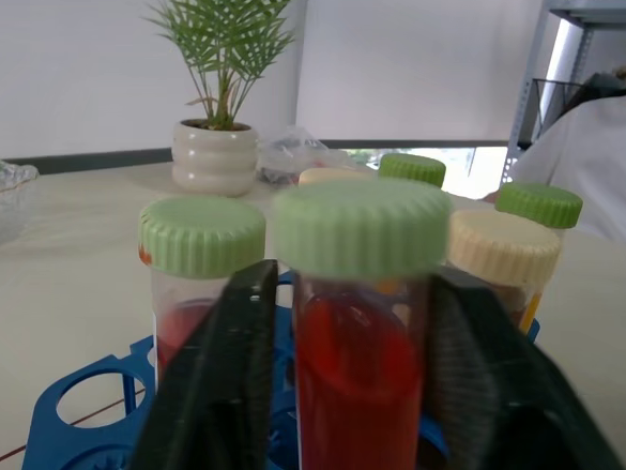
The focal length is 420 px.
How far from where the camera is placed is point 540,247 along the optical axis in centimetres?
12.4

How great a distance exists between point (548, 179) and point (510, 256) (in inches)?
36.73

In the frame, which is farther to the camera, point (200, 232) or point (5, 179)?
point (5, 179)

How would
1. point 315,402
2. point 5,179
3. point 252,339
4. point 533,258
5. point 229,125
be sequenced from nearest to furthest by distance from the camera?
point 252,339, point 315,402, point 533,258, point 5,179, point 229,125

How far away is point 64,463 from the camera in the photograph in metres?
0.119

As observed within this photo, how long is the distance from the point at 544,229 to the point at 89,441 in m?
0.158

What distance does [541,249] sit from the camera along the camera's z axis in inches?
4.88

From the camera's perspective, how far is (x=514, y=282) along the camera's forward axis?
0.127 metres

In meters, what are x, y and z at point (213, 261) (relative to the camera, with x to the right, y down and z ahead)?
(-0.025, 0.007, 0.104)

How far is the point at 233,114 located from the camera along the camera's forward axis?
0.514m

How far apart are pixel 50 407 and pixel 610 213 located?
94.2 centimetres

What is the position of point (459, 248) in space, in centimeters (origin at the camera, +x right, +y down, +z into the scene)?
(4.5, 0.4, 13.2)

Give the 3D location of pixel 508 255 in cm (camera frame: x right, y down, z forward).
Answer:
(5.7, 0.6, 12.3)

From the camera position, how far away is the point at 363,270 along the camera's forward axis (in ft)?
0.231

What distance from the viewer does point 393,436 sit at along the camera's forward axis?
82 mm

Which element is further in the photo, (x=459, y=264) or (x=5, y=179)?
(x=5, y=179)

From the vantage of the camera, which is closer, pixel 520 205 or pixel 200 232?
pixel 200 232

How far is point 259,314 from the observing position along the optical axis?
7.3 centimetres

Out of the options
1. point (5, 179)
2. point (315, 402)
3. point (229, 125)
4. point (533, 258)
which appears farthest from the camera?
point (229, 125)

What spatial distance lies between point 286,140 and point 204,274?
1.921 ft

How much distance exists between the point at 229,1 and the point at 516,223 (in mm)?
382

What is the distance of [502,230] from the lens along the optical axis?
0.134 m

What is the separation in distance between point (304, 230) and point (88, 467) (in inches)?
4.19
